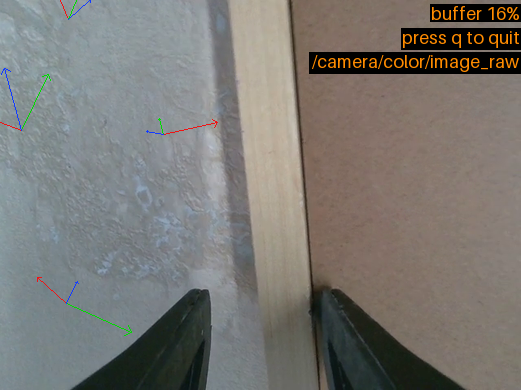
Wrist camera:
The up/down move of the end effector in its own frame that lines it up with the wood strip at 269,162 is 4.2 cm up.
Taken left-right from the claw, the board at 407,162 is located 3.9 cm right.
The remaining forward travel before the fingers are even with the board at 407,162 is 1.2 cm.
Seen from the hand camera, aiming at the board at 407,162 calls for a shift up.
